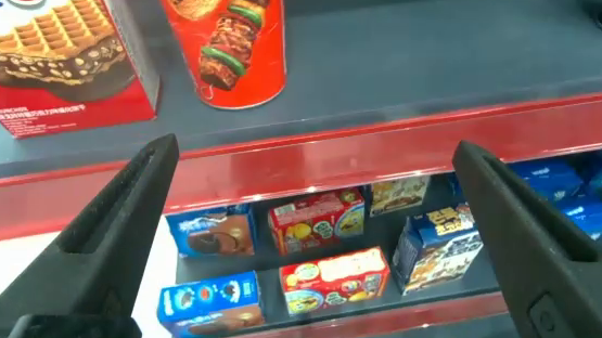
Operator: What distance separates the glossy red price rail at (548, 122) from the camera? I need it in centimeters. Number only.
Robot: 23.2
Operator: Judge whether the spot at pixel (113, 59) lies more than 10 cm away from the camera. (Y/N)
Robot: Y
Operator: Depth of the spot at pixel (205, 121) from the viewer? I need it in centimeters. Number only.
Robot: 22.1
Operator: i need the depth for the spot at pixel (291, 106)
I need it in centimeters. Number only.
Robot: 22.8
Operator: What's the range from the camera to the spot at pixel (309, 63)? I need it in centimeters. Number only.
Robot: 25.8
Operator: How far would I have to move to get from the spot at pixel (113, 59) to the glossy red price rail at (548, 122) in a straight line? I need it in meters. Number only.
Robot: 0.269
